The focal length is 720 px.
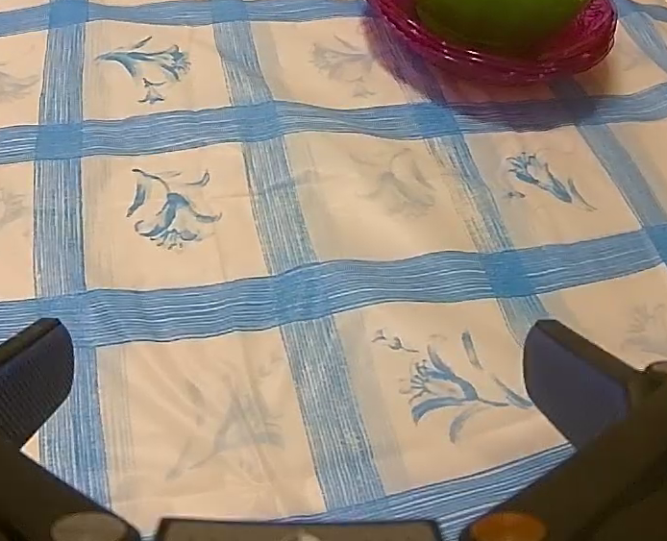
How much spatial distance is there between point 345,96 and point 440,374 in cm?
19.2

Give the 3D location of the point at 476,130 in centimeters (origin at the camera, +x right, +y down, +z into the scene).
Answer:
(8.7, -8.3, 42.3)

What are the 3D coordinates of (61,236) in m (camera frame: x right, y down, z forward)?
(-0.133, -0.014, 0.333)

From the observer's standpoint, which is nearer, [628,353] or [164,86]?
[628,353]

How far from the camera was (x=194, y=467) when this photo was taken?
28.0cm

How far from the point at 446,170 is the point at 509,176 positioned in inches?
1.51

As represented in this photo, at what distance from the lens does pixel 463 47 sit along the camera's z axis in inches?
15.77

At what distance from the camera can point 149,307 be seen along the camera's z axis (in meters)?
0.320

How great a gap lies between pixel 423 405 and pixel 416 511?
49 millimetres

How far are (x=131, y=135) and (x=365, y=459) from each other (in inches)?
8.49

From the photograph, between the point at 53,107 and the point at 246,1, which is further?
the point at 246,1

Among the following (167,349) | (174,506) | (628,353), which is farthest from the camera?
(628,353)

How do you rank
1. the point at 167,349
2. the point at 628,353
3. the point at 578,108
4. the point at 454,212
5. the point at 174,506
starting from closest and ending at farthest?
the point at 174,506 < the point at 167,349 < the point at 628,353 < the point at 454,212 < the point at 578,108

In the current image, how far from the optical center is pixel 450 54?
0.406 m

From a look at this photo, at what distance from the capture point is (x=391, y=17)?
1.372 ft

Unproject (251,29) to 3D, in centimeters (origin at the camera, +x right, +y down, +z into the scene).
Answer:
(-5.4, -15.9, 45.2)

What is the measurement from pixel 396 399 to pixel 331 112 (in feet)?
0.601

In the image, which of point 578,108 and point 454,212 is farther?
point 578,108

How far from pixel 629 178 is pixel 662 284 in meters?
0.081

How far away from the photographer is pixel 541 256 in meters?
0.372

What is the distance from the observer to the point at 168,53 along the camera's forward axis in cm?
42.1

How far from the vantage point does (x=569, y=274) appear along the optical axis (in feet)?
1.202

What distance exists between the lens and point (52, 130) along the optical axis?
0.373 metres
